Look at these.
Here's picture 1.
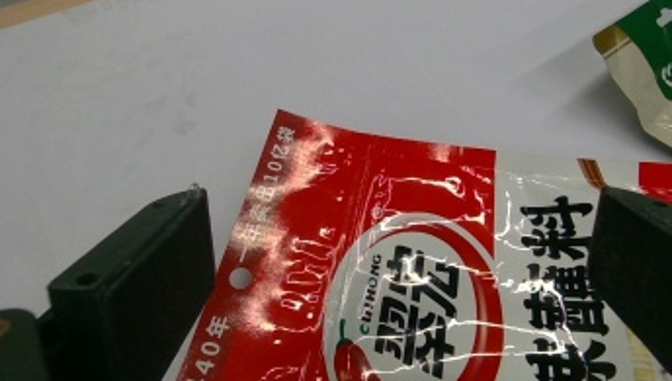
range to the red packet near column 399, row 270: 6.4 in
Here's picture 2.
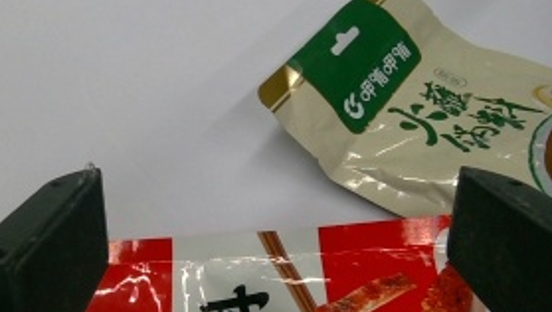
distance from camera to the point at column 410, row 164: 7.6 in
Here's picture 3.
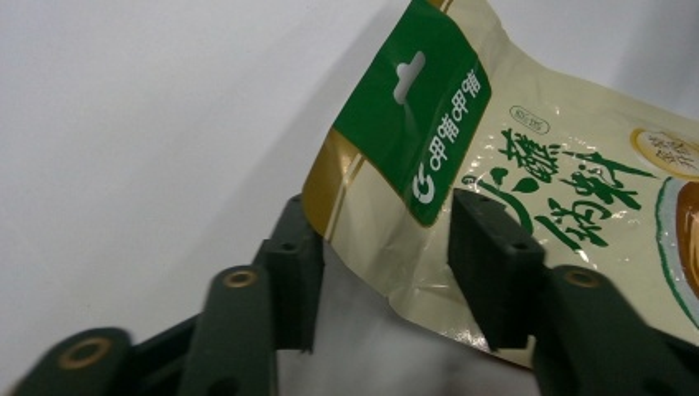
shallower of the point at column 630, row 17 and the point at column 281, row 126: the point at column 281, row 126
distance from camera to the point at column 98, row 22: 6.0 in
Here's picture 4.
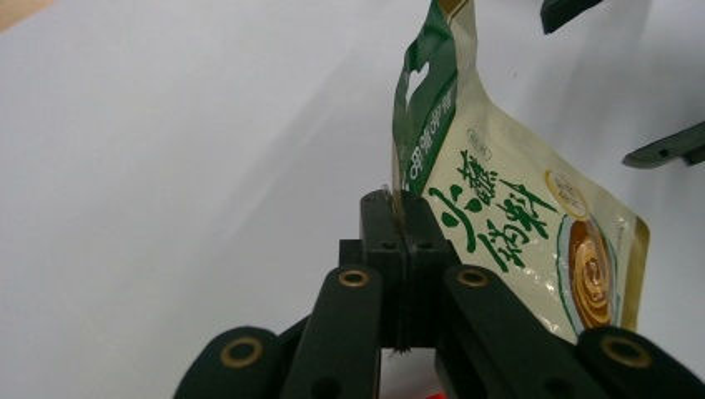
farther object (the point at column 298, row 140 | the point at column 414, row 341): the point at column 298, row 140
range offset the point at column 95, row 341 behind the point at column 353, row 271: 3.3 in
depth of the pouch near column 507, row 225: 5.9 in
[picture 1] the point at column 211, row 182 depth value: 8.2 in
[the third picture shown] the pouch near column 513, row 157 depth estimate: 5.2 in
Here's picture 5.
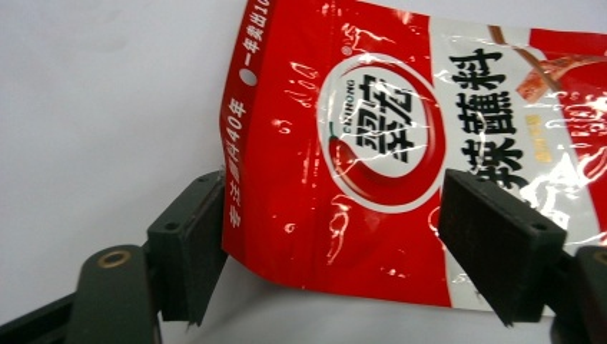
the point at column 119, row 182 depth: 5.2 in
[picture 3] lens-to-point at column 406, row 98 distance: 4.6 in
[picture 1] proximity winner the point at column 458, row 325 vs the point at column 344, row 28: the point at column 458, row 325
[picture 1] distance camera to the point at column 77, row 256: 7.5 in
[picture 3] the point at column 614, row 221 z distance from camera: 4.6 in
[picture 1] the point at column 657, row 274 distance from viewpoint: 3.0 in
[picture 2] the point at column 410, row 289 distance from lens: 5.8 in
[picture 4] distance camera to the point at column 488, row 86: 9.6 in
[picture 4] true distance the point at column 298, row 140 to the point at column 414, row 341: 6.2 in
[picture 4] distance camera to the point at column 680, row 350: 6.5 in
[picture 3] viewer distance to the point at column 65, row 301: 4.2 in
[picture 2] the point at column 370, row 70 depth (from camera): 8.8 in
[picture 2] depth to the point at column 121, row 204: 7.5 in
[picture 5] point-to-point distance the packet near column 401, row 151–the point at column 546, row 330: 3.2 in
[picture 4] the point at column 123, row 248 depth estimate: 7.1 in
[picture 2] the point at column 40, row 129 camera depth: 8.5 in
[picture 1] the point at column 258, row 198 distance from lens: 7.0 in
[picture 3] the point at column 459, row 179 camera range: 5.0 in
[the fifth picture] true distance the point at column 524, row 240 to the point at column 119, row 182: 5.6 in
